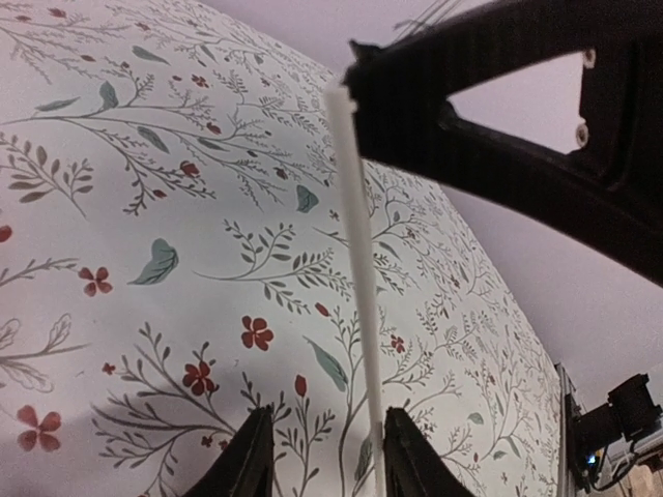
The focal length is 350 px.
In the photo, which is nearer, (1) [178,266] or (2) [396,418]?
(2) [396,418]

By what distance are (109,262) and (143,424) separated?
5.8cm

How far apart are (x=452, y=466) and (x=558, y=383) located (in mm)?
453

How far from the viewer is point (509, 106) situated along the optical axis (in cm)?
59.3

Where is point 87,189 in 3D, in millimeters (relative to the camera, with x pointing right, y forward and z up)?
(-98, 120, 22)

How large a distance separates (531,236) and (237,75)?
573 millimetres

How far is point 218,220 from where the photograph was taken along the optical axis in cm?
16.8

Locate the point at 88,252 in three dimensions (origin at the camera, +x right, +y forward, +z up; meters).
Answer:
(-0.086, 0.107, -0.003)

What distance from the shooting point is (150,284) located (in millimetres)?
120

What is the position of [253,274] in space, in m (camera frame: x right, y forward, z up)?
(-0.035, 0.163, -0.015)

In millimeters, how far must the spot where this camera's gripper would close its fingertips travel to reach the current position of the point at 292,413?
42

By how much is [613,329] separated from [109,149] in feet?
2.541

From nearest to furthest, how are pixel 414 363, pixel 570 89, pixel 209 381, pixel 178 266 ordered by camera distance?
pixel 209 381 < pixel 178 266 < pixel 414 363 < pixel 570 89

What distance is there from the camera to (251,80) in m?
0.308

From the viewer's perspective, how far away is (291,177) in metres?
0.247

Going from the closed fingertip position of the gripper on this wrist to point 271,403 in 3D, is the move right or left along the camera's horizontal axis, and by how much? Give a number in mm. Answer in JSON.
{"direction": "left", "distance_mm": 22}

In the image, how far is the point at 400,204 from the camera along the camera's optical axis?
386 mm

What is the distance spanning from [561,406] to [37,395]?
597 mm

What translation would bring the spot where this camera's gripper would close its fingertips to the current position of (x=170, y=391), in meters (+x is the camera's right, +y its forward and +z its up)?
(-0.052, 0.007, 0.003)

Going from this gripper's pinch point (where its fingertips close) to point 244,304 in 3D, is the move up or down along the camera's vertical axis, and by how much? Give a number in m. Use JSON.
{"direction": "up", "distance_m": 0.025}

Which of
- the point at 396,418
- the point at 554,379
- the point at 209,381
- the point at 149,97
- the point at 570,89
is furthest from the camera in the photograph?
the point at 570,89

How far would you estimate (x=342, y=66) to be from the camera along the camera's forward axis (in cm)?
66.7

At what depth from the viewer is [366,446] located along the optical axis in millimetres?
143

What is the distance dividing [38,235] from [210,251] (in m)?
0.075

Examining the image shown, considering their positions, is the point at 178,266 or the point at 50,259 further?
the point at 178,266

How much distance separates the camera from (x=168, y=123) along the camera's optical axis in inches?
7.19
